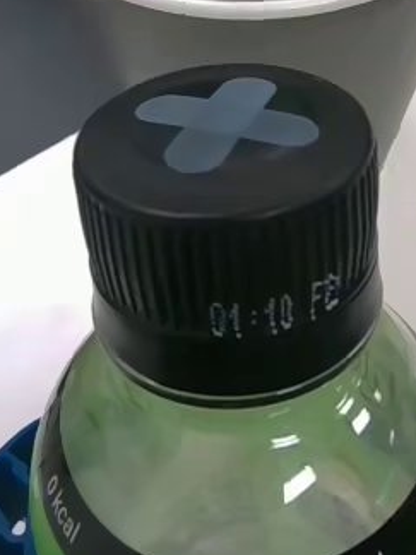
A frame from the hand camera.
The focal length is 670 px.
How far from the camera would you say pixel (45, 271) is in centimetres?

43.6 centimeters.

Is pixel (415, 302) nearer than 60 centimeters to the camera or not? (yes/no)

Yes.

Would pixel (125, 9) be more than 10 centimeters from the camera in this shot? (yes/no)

Yes.

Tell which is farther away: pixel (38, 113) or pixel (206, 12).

Pixel (38, 113).

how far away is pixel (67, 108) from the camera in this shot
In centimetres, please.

134.6 centimeters.

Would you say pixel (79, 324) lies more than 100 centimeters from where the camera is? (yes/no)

No.

